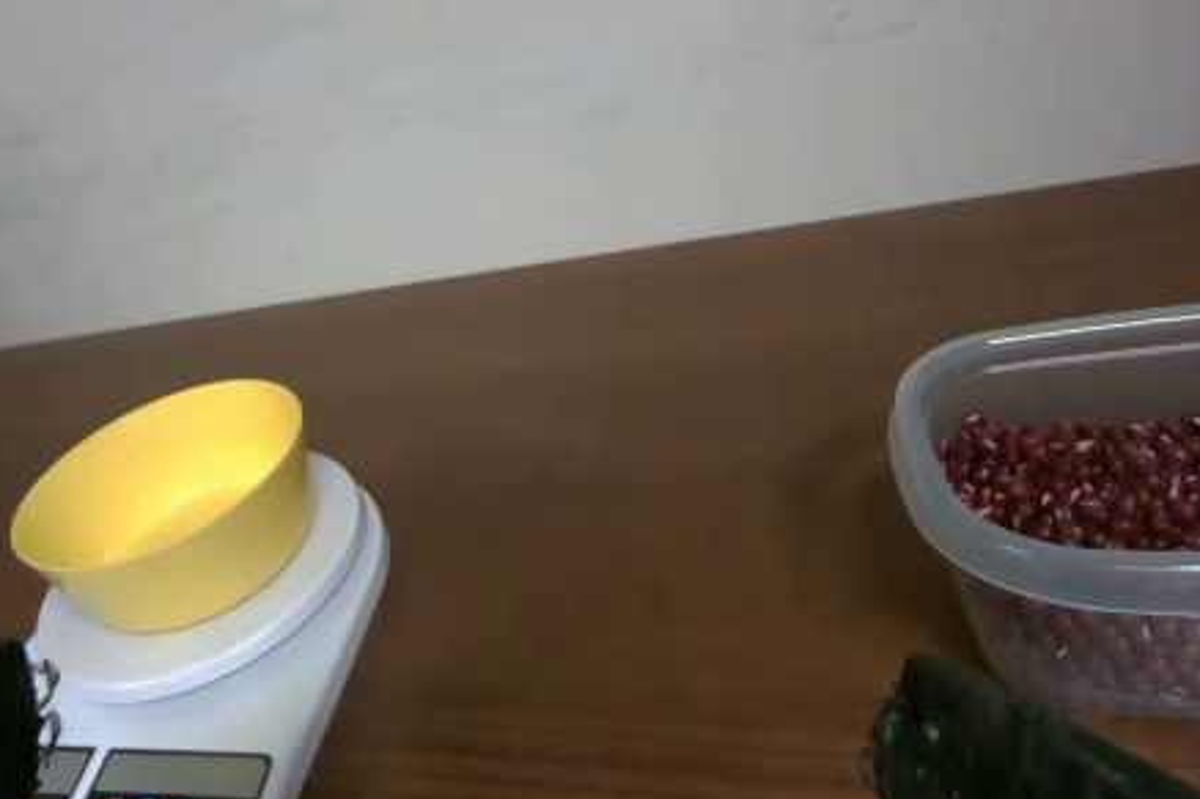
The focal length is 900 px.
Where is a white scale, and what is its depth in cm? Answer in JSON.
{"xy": [193, 707], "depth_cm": 32.0}
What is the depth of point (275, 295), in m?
0.719
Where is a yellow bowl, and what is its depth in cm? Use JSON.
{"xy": [157, 517], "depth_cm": 40.2}
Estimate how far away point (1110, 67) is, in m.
0.506
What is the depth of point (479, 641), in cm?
34.5
